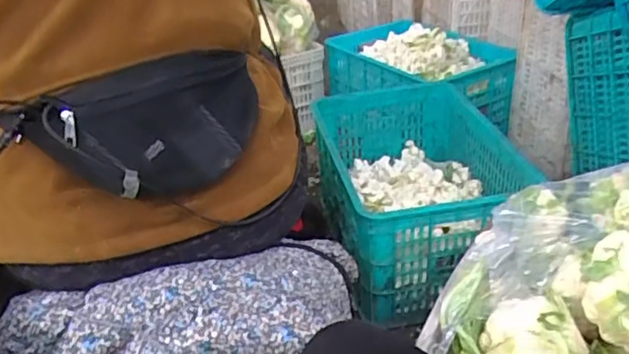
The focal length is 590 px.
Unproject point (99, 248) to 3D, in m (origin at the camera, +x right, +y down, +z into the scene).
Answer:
(-0.250, 0.082, 0.688)

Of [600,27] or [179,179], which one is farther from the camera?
[600,27]

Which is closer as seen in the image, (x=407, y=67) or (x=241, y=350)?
(x=241, y=350)

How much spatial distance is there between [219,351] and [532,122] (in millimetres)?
1233

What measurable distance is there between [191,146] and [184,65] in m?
0.095

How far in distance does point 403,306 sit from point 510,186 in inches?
12.11

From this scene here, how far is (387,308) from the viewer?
112.1 centimetres

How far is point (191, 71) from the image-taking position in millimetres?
615

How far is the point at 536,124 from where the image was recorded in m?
1.585

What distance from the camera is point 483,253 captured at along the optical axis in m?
0.801

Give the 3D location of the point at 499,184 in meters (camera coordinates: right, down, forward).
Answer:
(0.375, 0.016, 1.197)

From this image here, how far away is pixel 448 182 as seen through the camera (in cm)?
126.7

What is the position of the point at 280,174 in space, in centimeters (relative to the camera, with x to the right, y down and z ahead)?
(-4.4, -0.4, 75.4)

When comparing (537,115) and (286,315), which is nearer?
(286,315)

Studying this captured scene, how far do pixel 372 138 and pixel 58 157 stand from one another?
3.325ft

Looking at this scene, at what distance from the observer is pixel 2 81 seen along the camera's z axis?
667 mm

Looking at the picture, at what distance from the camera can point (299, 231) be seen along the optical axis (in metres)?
1.287

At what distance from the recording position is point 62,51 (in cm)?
67.4

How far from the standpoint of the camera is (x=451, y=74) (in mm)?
1604

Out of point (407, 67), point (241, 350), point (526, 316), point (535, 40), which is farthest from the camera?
point (407, 67)

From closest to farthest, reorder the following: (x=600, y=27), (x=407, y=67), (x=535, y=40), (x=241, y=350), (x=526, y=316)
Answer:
1. (x=241, y=350)
2. (x=526, y=316)
3. (x=600, y=27)
4. (x=535, y=40)
5. (x=407, y=67)

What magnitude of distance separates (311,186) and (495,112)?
56.9 centimetres

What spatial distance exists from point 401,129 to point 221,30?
912mm
